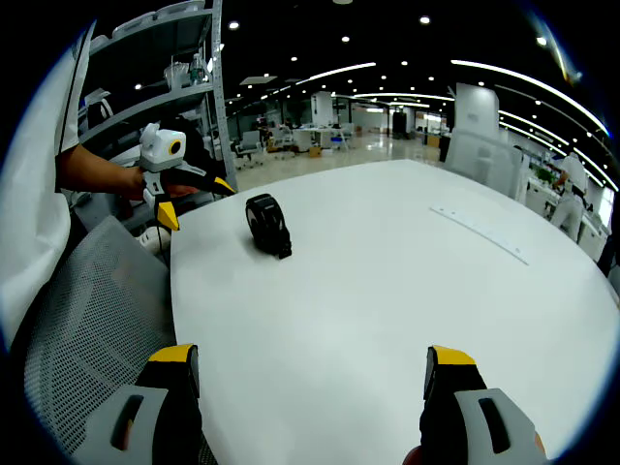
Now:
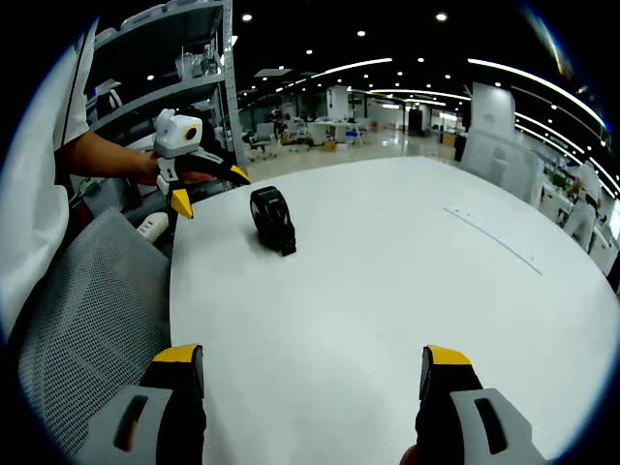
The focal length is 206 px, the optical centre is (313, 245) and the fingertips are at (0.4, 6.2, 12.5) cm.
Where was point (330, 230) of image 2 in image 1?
[323, 233]
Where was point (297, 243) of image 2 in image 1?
[292, 246]
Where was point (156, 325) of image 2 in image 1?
[159, 334]
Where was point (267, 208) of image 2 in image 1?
[264, 214]
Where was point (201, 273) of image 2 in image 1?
[198, 279]
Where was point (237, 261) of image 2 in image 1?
[234, 266]
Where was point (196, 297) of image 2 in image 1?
[194, 303]
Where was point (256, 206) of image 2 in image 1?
[252, 213]
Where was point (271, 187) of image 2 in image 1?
[266, 194]
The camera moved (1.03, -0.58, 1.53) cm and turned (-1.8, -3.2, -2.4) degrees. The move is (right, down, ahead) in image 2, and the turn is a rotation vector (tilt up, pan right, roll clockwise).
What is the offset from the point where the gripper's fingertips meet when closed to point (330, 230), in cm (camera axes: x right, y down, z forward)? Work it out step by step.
Same point in image 1: (323, 233)
Lens distortion: small
With the camera's turn undone = (323, 233) rotated by (1.8, 3.2, 2.4) degrees = (335, 227)
Shift in x = 335 - 330 = 5 px, too small to triangulate
Estimated depth ~ 34.5 cm
Right of the camera ~ 3.0 cm
Down from the camera ~ -2.6 cm
From the fingertips = (right, down, depth) - fingertips = (3.0, -2.6, 34.5) - (0.4, 6.2, 12.5) = (2.6, -8.8, 22.0) cm
Between the fingers? no
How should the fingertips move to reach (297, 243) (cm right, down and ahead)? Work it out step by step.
Same point in image 1: (292, 246)
Lens distortion: small
With the camera's turn undone = (292, 246) rotated by (1.8, 3.2, 2.4) degrees = (304, 239)
Shift in x = 304 - 297 = 7 px, too small to triangulate
Estimated depth ~ 32.1 cm
Right of the camera = (x - centre x) * depth / focal length = (297 - 313) * 32.1 / 206 = -2.5 cm
Down from the camera = (y - centre y) * depth / focal length = (243 - 245) * 32.1 / 206 = -0.3 cm
From the fingertips = (right, down, depth) - fingertips = (-2.5, -0.3, 32.1) - (0.4, 6.2, 12.5) = (-2.9, -6.5, 19.6) cm
Between the fingers? no
